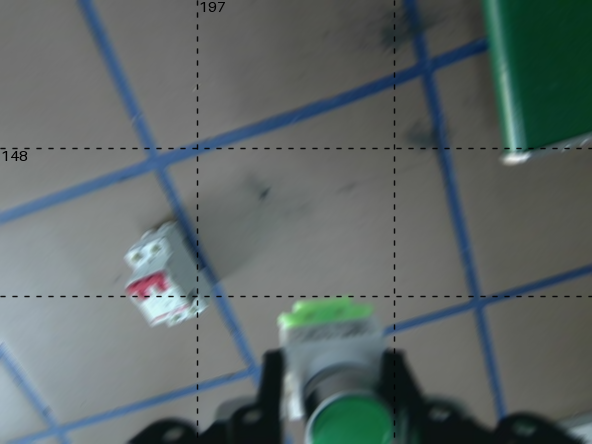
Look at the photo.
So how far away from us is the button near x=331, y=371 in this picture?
140 mm.
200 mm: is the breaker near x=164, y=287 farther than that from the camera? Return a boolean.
True
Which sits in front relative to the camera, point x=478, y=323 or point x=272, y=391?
Point x=272, y=391.
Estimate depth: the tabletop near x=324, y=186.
392 mm.
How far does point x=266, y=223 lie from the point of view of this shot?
405 mm.
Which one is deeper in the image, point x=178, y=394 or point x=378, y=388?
Point x=178, y=394.
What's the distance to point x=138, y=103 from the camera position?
367 mm.
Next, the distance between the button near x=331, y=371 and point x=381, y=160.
272 mm.
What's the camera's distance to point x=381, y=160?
384 mm.
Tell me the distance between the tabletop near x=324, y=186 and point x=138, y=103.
177 mm.
